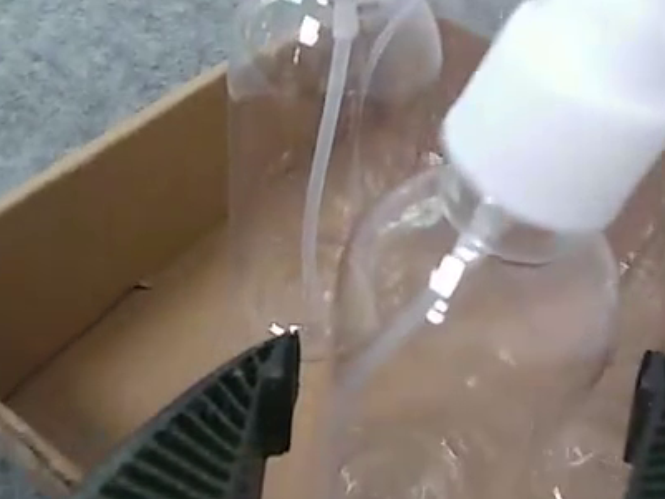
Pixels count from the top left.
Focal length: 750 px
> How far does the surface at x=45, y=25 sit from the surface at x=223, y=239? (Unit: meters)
It comes to 0.143 m.
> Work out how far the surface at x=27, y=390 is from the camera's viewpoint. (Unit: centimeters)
Somewhere near 21.3 cm.
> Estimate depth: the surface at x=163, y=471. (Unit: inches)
3.8 in.
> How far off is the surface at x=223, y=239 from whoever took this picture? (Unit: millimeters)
Close to 254 mm.
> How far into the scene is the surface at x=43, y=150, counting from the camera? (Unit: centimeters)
Somewhere near 27.6 cm.
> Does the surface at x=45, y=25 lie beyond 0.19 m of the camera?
Yes
